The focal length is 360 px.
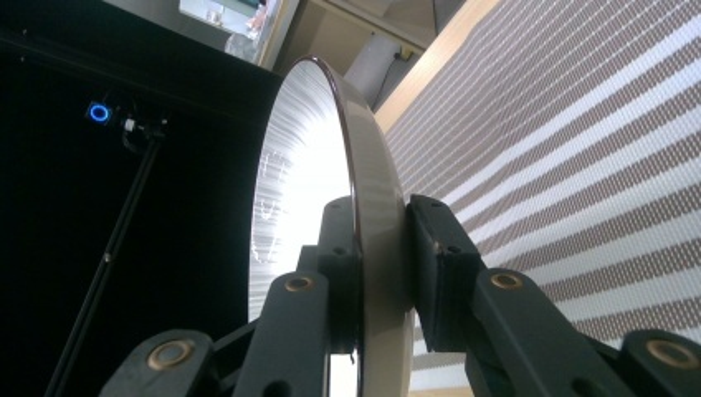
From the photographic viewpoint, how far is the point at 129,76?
1333 mm

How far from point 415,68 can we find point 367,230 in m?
0.399

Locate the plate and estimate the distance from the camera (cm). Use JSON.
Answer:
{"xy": [305, 166], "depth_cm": 21.4}

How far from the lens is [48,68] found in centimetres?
126.5

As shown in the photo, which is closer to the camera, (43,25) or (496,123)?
(496,123)

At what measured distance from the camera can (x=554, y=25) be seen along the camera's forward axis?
0.827 ft

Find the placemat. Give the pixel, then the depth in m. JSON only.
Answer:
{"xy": [581, 166], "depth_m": 0.207}

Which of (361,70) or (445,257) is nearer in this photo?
(445,257)

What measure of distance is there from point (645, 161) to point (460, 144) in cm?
15.2

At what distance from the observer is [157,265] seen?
1312 millimetres

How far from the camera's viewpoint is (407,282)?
88mm

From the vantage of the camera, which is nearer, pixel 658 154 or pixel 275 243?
pixel 658 154

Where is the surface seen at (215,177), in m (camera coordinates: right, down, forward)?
(-0.547, -0.090, 1.471)

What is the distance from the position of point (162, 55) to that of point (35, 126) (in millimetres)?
490

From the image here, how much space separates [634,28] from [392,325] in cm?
22.7

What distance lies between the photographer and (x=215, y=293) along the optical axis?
1.387 m

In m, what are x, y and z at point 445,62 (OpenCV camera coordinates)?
(0.102, -0.145, 0.378)

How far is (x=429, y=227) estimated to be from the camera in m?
0.085

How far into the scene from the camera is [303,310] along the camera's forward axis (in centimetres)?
6.3
